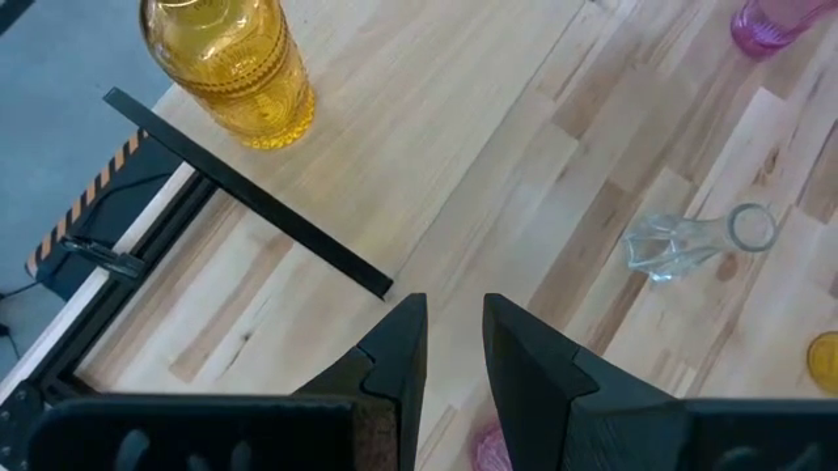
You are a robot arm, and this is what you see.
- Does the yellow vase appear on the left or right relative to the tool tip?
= left
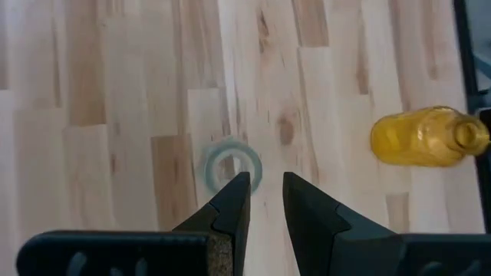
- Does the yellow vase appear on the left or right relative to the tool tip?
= right
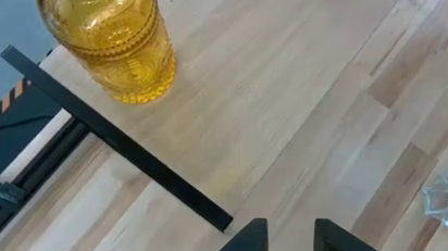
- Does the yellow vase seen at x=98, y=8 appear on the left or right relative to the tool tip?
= left
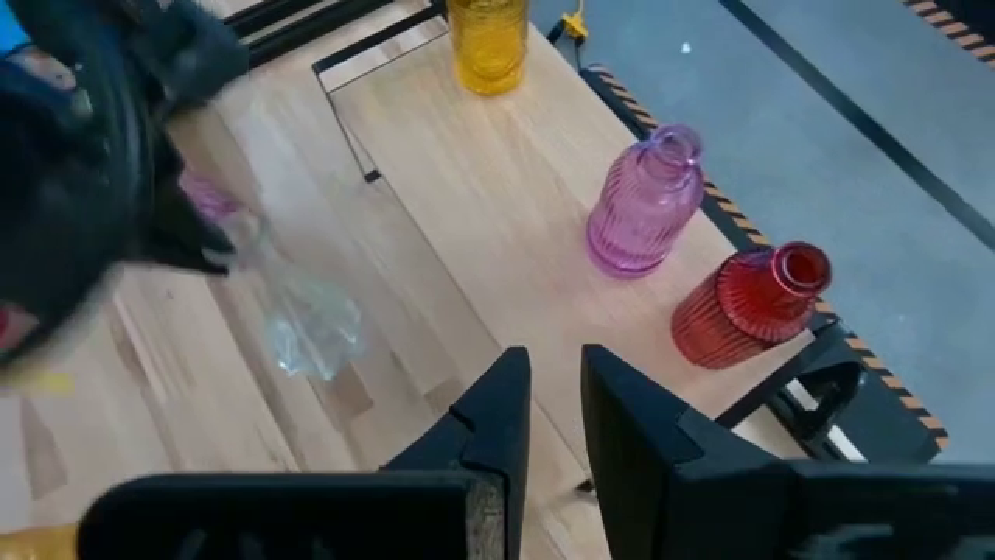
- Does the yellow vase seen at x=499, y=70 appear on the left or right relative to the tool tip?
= left
